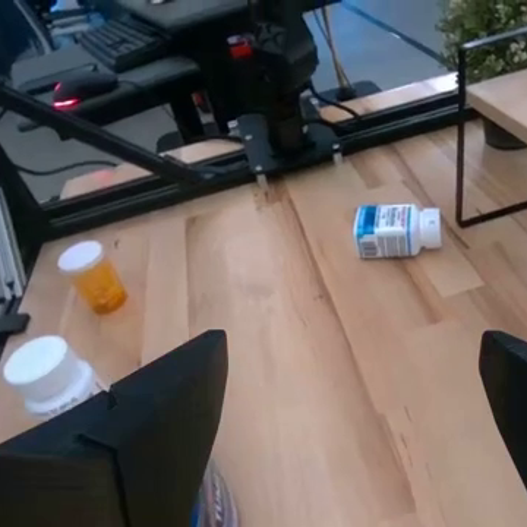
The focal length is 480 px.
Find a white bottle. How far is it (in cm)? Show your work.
Location: (397, 229)
Opposite edges: (353, 232), (439, 228)
Size in pixels = sqrt((439 - 353)**2 + (232 - 228)**2) = 86 px
True size ~ 8.3 cm
Distance = focal length * true size / size in pixels = 480 * 8.3 / 86 = 46.3 cm
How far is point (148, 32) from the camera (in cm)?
99.9
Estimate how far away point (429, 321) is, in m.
0.409
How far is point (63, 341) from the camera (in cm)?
33.1
